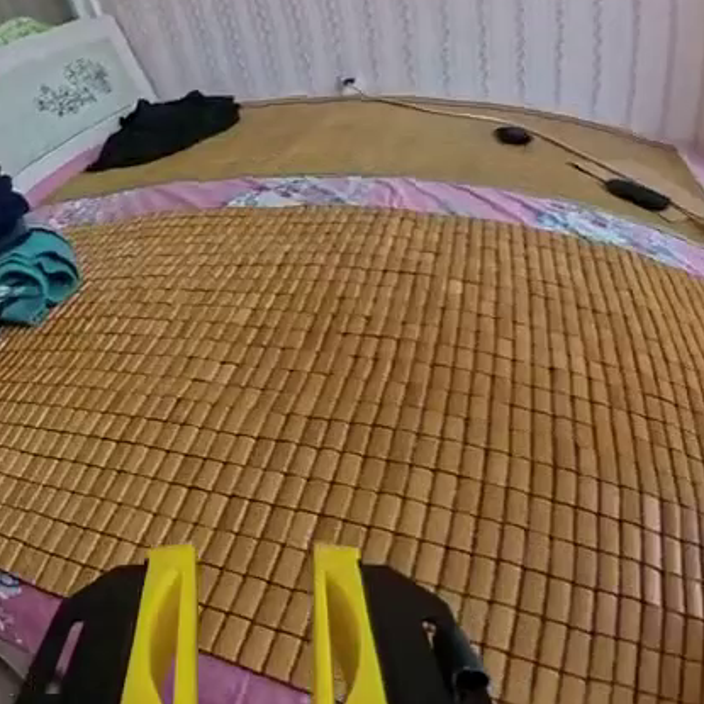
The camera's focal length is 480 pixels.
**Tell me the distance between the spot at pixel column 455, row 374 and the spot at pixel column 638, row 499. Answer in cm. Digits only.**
27.2

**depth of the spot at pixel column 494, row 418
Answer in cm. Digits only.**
57.6

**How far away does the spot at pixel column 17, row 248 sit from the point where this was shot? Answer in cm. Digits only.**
84.5

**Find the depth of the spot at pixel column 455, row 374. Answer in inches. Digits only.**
25.1

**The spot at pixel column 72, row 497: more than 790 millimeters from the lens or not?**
no

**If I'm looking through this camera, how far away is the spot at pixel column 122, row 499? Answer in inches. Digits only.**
19.6

